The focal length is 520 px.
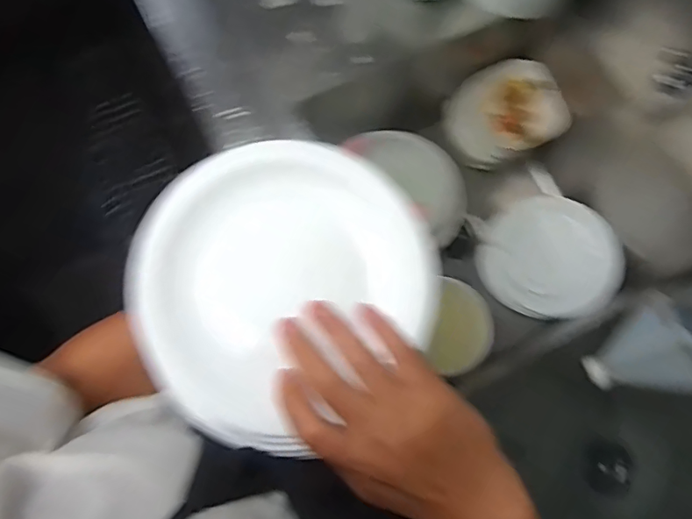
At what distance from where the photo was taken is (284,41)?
846 millimetres

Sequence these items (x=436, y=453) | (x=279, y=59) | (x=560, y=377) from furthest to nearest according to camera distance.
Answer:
(x=560, y=377)
(x=279, y=59)
(x=436, y=453)

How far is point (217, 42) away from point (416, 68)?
0.339 meters

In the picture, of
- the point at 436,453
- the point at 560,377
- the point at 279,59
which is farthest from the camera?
the point at 560,377

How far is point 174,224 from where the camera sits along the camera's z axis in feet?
1.126

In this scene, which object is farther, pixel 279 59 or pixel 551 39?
pixel 551 39

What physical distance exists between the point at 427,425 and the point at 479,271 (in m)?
0.750

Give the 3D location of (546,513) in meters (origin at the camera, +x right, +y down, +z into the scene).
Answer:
(0.342, 0.433, 0.888)

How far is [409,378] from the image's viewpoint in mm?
319

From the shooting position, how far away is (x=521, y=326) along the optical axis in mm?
977

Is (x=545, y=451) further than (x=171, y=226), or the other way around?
(x=545, y=451)

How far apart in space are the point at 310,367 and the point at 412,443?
77 mm

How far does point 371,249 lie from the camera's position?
1.177 ft

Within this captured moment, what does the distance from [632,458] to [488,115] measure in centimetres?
64.5

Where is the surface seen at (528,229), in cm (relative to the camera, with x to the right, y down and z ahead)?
(34.9, -5.8, 99.6)

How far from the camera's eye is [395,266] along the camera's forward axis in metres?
0.354

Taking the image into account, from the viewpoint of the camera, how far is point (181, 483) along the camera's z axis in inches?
10.53

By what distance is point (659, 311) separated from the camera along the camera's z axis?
69.9cm

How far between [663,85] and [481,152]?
346 mm

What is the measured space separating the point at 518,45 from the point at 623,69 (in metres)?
0.188

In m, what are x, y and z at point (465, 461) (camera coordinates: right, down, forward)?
(0.073, 0.124, 0.318)

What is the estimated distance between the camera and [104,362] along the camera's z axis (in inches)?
16.98

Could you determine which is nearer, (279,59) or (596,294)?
(279,59)
